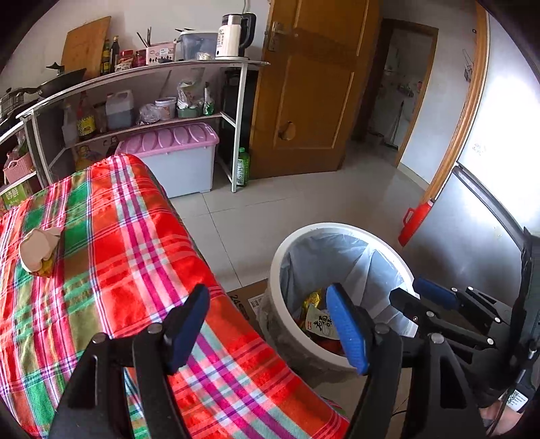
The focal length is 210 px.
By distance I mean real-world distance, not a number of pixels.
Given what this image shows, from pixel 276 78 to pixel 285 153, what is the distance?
0.484 meters

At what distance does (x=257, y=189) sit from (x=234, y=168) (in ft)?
0.669

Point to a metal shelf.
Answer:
(243, 107)

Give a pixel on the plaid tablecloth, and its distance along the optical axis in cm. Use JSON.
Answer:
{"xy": [111, 243], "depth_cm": 19.4}

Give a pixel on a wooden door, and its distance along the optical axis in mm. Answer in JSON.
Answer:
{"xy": [311, 88], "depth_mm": 977}

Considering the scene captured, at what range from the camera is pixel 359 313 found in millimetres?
85

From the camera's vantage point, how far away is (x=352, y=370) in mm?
184

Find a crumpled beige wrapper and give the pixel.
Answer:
(39, 250)

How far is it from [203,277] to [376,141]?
3.199 m

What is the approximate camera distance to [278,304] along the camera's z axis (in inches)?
9.04

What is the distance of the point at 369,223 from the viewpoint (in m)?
1.171

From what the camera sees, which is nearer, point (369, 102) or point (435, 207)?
point (435, 207)

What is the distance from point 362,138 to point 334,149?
5.153 feet

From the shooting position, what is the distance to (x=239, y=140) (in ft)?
3.096

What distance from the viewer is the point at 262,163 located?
122.1cm

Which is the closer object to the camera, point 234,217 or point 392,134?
point 234,217

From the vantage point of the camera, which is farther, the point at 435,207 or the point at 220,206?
the point at 220,206

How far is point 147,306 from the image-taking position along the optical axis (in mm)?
157

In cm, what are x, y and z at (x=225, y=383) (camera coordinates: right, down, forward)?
(-3.2, 11.5, 12.5)

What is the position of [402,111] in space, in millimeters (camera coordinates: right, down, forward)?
(2289, -2045, 2523)

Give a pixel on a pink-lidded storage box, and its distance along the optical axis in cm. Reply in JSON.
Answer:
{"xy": [179, 159], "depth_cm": 89.1}

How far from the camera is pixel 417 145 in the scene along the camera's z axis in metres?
1.734
